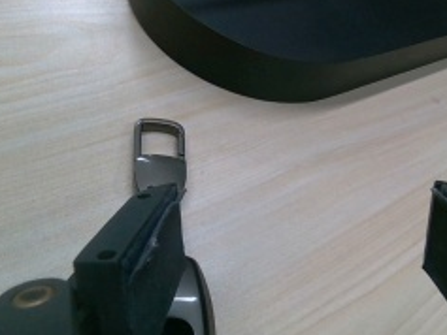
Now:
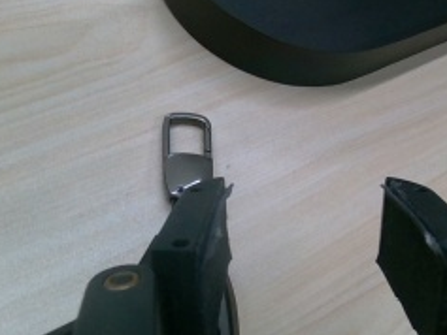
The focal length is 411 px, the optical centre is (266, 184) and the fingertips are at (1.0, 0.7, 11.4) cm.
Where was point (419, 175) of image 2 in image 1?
[400, 186]
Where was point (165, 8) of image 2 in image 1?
[139, 28]
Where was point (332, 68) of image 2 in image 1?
[307, 82]
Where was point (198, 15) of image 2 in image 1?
[172, 30]
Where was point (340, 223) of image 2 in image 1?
[322, 230]
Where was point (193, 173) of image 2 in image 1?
[165, 175]
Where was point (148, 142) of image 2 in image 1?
[118, 146]
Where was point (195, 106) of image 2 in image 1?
[168, 115]
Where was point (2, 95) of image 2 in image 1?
out of view
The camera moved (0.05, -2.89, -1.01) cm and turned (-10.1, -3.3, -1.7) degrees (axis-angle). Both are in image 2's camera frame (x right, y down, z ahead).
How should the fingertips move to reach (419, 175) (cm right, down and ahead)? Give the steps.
In image 1: (400, 186)
Lens distortion: small
Without the rotation = (400, 186) rotated by (10.1, 3.3, 1.7) degrees = (430, 117)
Parallax in y = 117 - 175 = -58 px
Pixels from centre = 117 - 184 = -67 px
Depth = (focal length * move down - pixels from centre * move ahead) / parallax = (411 * (-2.89) - (-67) * (-1.01)) / (-58) = (-1187.79 - 67.67) / (-58) = -1255.46 / (-58) = 21.6 cm
Right of the camera = (x - centre x) * depth / focal length = (419 - 266) * 21.6 / 411 = 8.0 cm
Down from the camera = (y - centre y) * depth / focal length = (175 - 184) * 21.6 / 411 = -0.5 cm
From the fingertips = (right, down, depth) - fingertips = (8.0, -0.5, 21.6) - (1.0, 0.7, 11.4) = (7.0, -1.2, 10.2) cm
Is that point where the fingertips would close? no
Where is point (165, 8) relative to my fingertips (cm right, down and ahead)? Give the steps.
In image 1: (139, 28)
Lens distortion: small
Without the rotation = (139, 28) rotated by (10.1, 3.3, 1.7) degrees = (161, -62)
Parallax in y = -62 - 8 = -70 px
Pixels from centre = -62 - 184 = -246 px
Depth = (focal length * move down - pixels from centre * move ahead) / parallax = (411 * (-2.89) - (-246) * (-1.01)) / (-70) = (-1187.79 - 248.46) / (-70) = -1436.25 / (-70) = 20.5 cm
Right of the camera = (x - centre x) * depth / focal length = (165 - 266) * 20.5 / 411 = -5.0 cm
Down from the camera = (y - centre y) * depth / focal length = (8 - 184) * 20.5 / 411 = -8.8 cm
From the fingertips = (right, down, depth) - fingertips = (-5.0, -8.8, 20.5) - (1.0, 0.7, 11.4) = (-6.0, -9.5, 9.1) cm
Is that point where the fingertips would close? no
